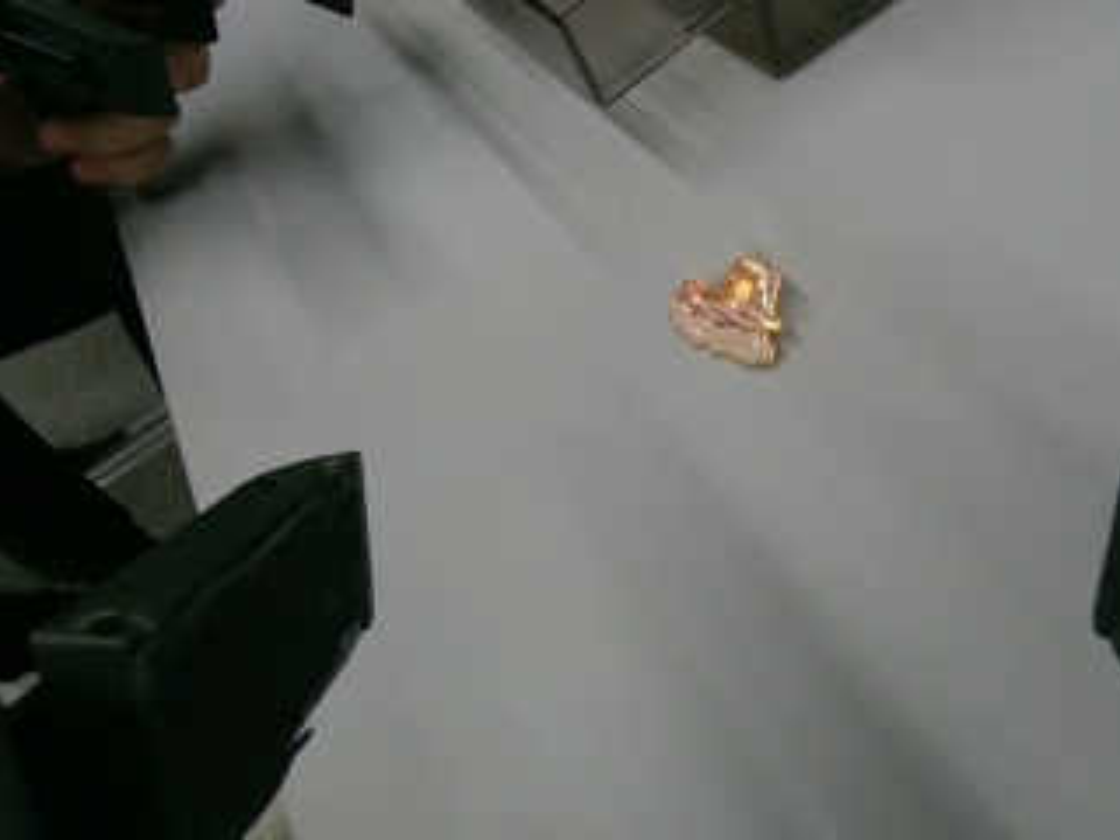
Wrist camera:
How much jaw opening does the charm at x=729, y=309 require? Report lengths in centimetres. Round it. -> 3 cm
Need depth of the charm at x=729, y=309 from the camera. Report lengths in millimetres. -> 215 mm
